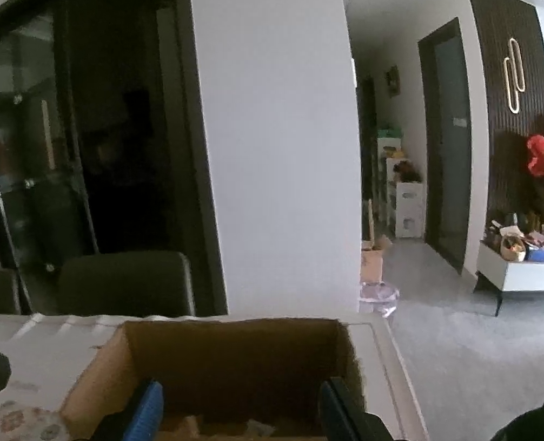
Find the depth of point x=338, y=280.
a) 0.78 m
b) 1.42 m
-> b)
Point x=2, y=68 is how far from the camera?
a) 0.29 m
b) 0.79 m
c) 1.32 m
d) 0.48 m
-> c)
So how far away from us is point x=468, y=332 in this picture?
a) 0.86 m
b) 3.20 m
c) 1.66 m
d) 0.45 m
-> c)
